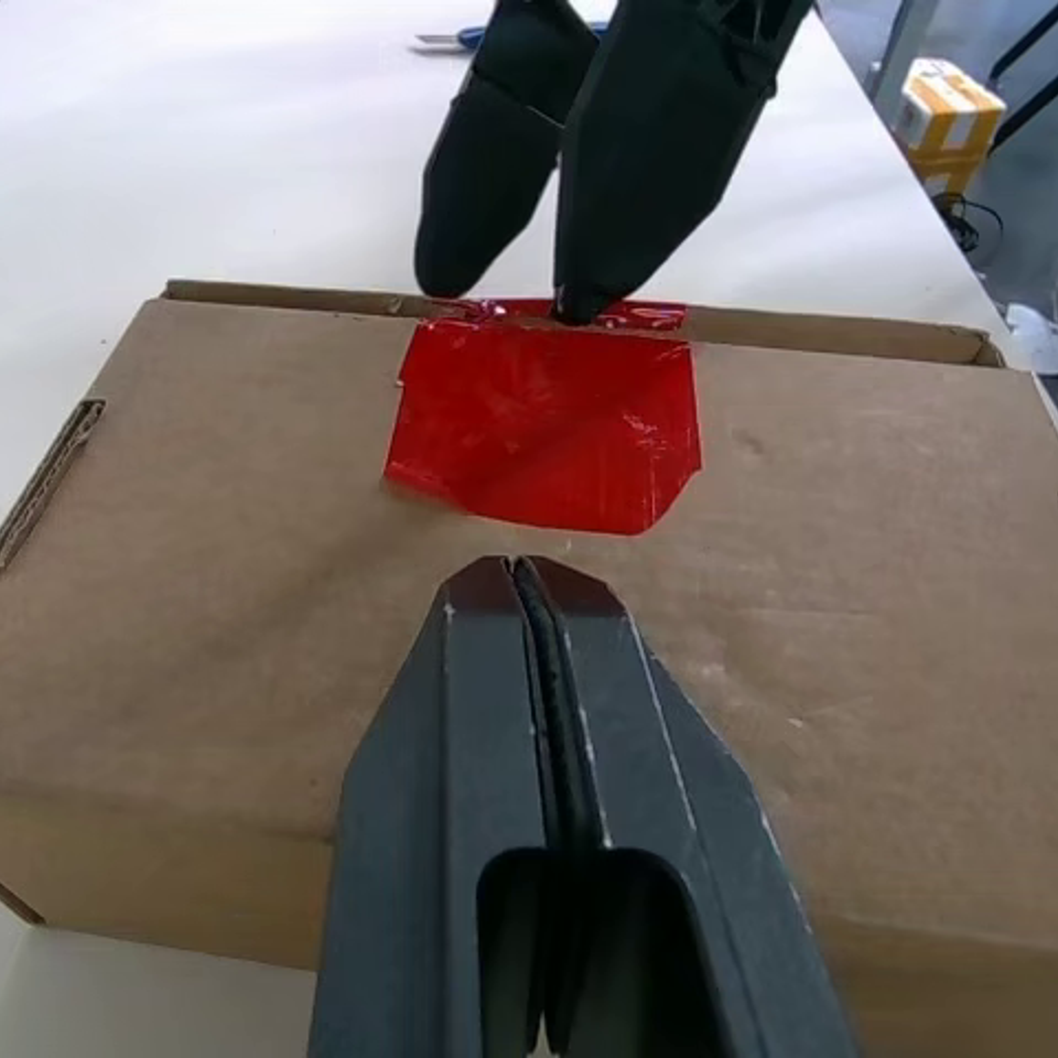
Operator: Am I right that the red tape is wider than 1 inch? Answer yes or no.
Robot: yes
